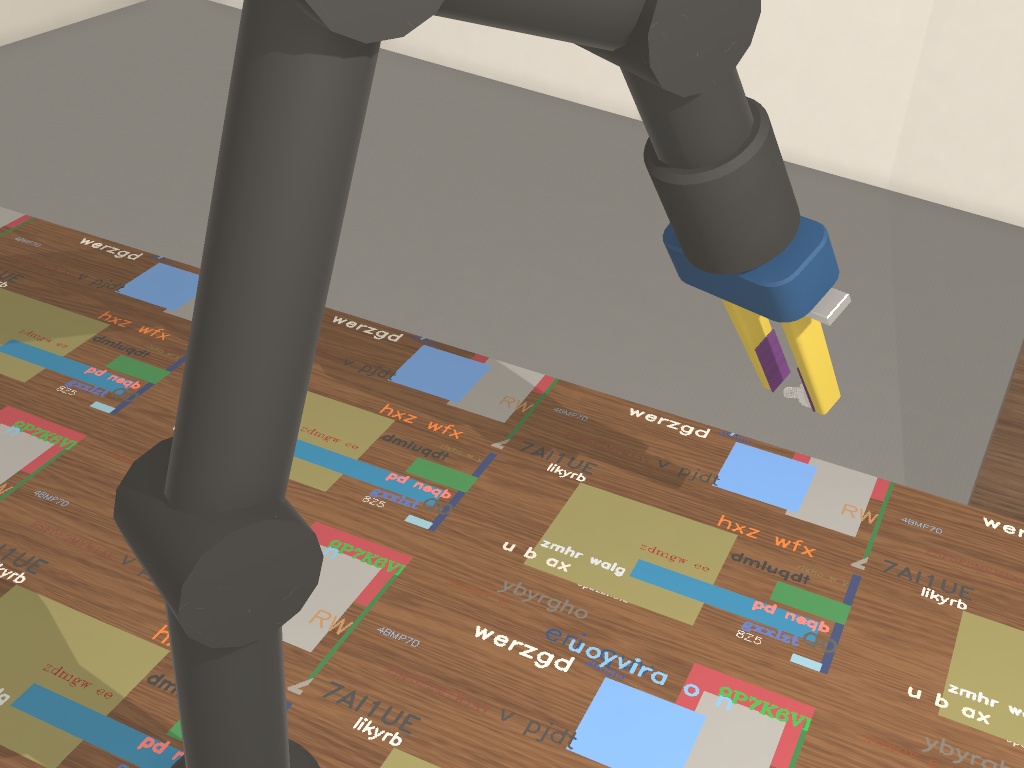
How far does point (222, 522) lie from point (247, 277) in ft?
0.297

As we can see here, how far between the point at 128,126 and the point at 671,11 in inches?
124.84

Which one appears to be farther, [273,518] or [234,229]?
[273,518]

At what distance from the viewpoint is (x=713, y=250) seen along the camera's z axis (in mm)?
556

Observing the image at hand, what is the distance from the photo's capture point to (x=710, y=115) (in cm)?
50.8

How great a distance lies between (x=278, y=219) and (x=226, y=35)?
3.867 meters

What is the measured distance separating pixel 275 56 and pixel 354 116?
3.1cm

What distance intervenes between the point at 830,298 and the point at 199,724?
33.0 cm

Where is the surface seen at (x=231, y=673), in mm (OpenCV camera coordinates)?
(-108, 112, 486)

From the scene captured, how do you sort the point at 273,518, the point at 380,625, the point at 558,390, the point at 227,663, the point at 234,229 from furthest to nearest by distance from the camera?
the point at 558,390 → the point at 380,625 → the point at 227,663 → the point at 273,518 → the point at 234,229

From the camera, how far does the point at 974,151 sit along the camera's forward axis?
10.422 ft

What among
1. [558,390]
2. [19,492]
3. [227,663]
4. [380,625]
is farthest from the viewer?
[558,390]

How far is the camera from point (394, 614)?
70.3 centimetres

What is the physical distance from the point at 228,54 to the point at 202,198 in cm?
100.9

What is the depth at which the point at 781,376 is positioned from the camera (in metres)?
0.674

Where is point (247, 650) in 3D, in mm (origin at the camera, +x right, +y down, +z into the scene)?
(-102, 102, 483)

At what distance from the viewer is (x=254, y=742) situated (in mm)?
513

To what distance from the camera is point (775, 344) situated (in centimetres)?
65.9

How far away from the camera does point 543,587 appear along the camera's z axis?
2.389ft

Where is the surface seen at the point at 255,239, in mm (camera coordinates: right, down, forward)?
(-82, -46, 400)

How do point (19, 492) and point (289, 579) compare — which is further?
point (19, 492)

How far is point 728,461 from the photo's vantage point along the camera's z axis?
0.840 meters
